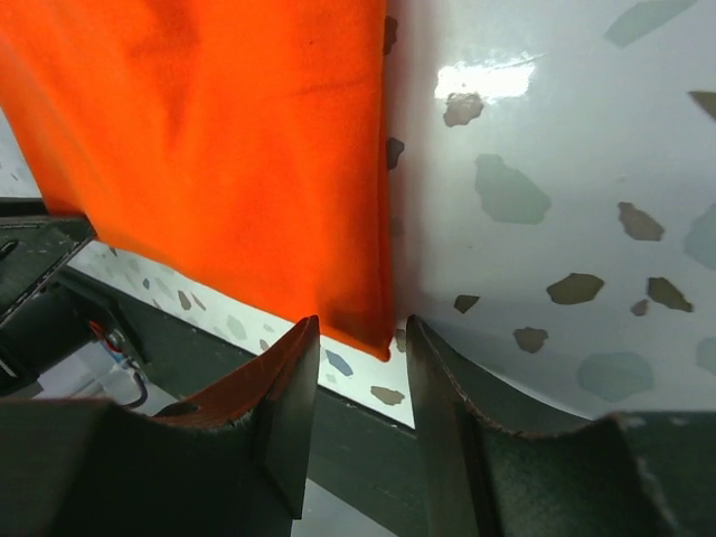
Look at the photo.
Robot, is the orange cloth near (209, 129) under 52mm from your finger tips?
No.
